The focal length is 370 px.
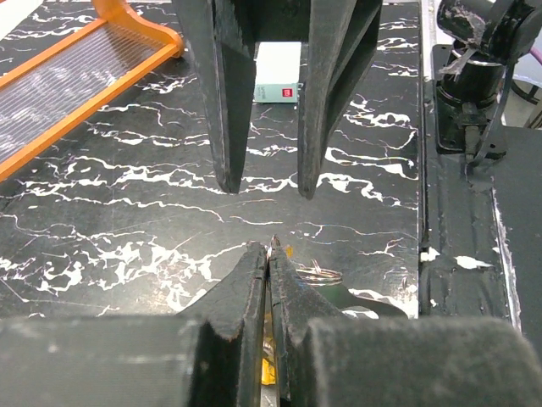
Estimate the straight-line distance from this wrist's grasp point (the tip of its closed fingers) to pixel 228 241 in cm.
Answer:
21.3

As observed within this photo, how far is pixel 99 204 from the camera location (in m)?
0.400

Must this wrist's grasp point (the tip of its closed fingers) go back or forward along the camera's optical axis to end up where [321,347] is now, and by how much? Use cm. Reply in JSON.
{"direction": "back", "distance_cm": 11.6}

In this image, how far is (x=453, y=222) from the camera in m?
0.349

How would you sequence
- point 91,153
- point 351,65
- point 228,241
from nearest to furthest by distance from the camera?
point 351,65 < point 228,241 < point 91,153

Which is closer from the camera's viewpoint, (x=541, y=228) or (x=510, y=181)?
(x=541, y=228)

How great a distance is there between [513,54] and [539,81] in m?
0.148

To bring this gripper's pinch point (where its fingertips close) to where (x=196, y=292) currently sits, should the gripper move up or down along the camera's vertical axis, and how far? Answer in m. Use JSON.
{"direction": "down", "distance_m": 0.061}

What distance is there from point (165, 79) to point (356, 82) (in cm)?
43.1

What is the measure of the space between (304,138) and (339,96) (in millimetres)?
38

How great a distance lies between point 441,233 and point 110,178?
35.9cm

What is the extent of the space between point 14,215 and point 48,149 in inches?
3.96

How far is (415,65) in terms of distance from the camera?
0.492 m

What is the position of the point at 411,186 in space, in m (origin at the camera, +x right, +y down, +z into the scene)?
(0.144, -0.017, 0.375)

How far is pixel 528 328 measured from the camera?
28.3 cm

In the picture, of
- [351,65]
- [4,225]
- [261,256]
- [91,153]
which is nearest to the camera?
[261,256]

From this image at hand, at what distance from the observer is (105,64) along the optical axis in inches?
21.71

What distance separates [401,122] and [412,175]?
0.082 meters

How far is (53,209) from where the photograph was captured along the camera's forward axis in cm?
40.2

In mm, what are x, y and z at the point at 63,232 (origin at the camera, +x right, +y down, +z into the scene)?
(-217, 31, 383)

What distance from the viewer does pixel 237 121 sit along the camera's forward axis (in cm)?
14.4

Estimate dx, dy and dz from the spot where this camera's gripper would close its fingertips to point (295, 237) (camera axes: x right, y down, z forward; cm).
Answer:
(2.6, 1.4, 20.3)

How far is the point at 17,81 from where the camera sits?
0.544 metres

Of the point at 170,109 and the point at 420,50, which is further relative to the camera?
the point at 420,50

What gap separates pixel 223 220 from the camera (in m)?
0.373

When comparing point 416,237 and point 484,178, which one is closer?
point 416,237

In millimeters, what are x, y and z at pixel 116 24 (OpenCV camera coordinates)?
(-249, -289, 591)
